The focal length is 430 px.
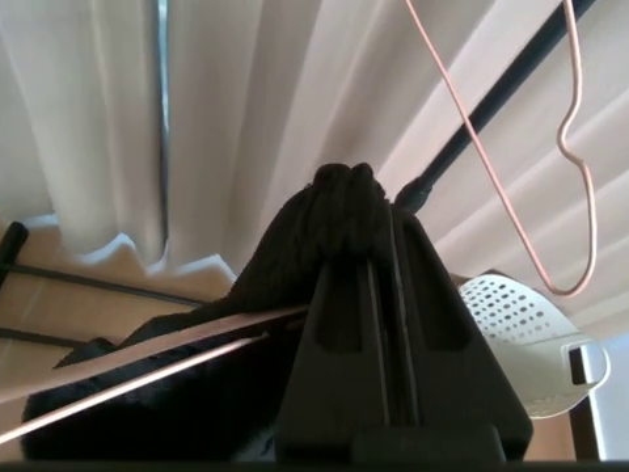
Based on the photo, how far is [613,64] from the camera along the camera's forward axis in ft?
1.77

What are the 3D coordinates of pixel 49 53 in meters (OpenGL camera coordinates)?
(-0.410, 0.284, -0.685)

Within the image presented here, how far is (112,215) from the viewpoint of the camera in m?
1.14

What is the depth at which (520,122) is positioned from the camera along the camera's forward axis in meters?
0.67

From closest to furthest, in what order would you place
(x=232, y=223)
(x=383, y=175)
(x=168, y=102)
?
1. (x=168, y=102)
2. (x=383, y=175)
3. (x=232, y=223)

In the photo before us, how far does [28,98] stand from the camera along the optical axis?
2.395 feet

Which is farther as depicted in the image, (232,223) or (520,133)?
(232,223)

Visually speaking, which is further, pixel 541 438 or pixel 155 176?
pixel 541 438

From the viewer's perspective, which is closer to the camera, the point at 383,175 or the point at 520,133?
the point at 520,133

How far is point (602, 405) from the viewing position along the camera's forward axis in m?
1.27

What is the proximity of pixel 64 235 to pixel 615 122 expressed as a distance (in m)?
1.22

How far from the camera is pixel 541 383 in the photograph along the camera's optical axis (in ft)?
3.81

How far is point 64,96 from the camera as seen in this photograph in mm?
765

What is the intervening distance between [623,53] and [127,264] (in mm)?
1212

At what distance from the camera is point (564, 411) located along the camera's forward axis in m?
1.00

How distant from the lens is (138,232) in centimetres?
113.0

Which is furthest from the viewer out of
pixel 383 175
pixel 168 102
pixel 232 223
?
pixel 232 223

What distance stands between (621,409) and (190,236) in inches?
53.12

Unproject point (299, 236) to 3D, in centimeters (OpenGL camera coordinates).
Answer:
(-0.4, 0.0, -11.4)

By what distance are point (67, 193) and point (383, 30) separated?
2.514 ft

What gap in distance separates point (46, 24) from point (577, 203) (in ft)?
3.10

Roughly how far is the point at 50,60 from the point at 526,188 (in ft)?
2.79

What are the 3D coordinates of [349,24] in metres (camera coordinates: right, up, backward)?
(0.048, 0.286, -0.570)
